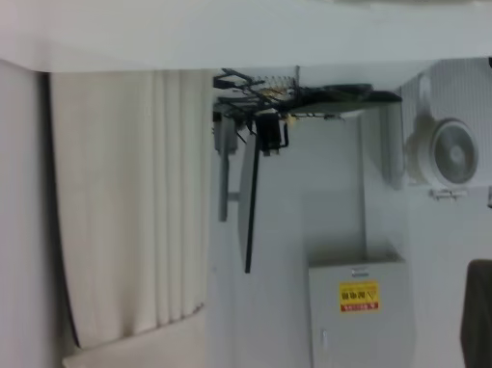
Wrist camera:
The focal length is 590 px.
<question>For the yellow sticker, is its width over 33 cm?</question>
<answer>No</answer>
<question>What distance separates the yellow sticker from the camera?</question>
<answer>233 cm</answer>
